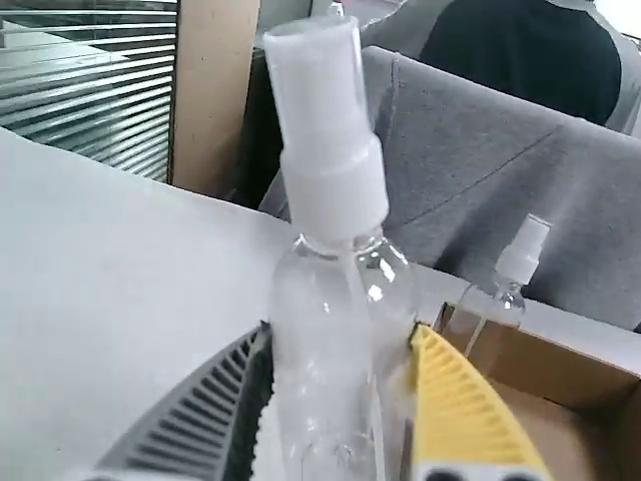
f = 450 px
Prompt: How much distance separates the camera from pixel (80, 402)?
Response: Pixel (80, 402) sits about 278 millimetres away.

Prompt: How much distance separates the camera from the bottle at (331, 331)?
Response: The bottle at (331, 331) sits about 113 millimetres away.

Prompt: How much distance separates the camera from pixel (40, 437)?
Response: Pixel (40, 437) sits about 253 millimetres away.

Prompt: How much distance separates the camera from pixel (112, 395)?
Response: Pixel (112, 395) sits about 287 millimetres away.

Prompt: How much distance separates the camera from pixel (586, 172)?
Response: Pixel (586, 172) sits about 430 millimetres away.

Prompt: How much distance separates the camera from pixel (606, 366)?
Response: Pixel (606, 366) sits about 343 millimetres away.

